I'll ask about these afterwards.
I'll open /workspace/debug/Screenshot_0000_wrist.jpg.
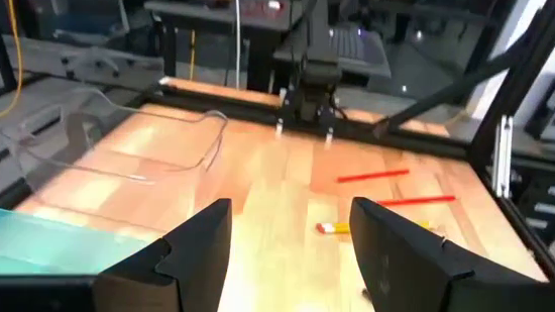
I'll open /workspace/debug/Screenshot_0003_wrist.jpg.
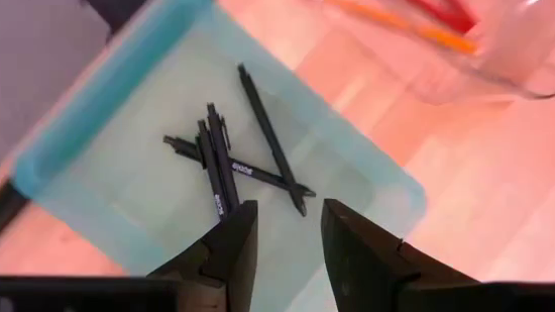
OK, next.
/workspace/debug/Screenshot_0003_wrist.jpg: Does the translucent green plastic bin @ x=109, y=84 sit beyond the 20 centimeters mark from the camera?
Yes.
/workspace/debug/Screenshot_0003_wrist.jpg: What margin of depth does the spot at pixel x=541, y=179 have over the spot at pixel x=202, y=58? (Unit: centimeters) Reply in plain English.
Seen from the camera, the spot at pixel x=541, y=179 lies further off than the spot at pixel x=202, y=58 by about 6.1 centimeters.
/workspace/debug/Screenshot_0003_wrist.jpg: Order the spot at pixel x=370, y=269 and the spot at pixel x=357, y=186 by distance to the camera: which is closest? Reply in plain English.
From the camera's viewpoint, the closer of the spot at pixel x=370, y=269 and the spot at pixel x=357, y=186 is the spot at pixel x=370, y=269.
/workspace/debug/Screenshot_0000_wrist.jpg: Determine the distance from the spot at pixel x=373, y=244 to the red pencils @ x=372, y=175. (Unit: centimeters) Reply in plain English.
The distance separating the spot at pixel x=373, y=244 and the red pencils @ x=372, y=175 is roughly 54.4 centimeters.
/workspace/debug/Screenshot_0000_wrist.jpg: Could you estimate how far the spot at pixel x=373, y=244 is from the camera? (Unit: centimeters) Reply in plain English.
The depth at the spot at pixel x=373, y=244 is 8.8 centimeters.
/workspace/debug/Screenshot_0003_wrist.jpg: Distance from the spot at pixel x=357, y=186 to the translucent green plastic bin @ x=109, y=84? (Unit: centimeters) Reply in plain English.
Measured point to point, the translucent green plastic bin @ x=109, y=84 and the spot at pixel x=357, y=186 are 23.6 centimeters apart.
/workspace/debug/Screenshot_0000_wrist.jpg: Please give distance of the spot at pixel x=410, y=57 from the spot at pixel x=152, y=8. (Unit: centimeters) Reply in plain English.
Going straight from the spot at pixel x=410, y=57 to the spot at pixel x=152, y=8 covers 288.2 centimeters.
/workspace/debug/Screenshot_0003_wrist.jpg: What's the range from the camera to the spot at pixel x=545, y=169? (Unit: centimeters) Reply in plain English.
From where the picture was taken, the spot at pixel x=545, y=169 is about 34.9 centimeters away.
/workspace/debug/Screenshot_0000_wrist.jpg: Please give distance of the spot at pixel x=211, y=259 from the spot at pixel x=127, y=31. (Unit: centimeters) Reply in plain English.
As the crow flies, the spot at pixel x=211, y=259 to the spot at pixel x=127, y=31 is 384.6 centimeters.
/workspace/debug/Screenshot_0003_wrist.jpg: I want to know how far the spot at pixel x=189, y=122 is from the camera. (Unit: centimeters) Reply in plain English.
From the lens, the spot at pixel x=189, y=122 is about 28.8 centimeters away.
